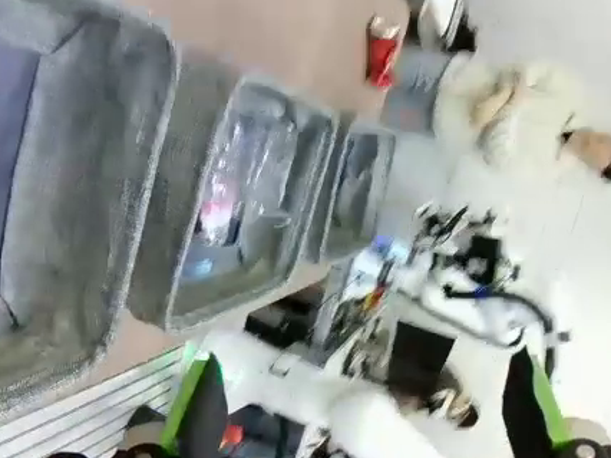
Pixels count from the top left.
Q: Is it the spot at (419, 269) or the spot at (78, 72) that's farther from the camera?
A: The spot at (419, 269)
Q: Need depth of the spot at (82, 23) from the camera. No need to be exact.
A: 29 centimetres
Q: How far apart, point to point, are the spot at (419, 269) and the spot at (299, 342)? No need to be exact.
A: 60 centimetres
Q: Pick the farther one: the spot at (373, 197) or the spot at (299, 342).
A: The spot at (299, 342)
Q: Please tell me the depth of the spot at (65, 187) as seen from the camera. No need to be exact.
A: 33 centimetres
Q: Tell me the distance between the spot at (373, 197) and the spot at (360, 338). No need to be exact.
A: 164 centimetres
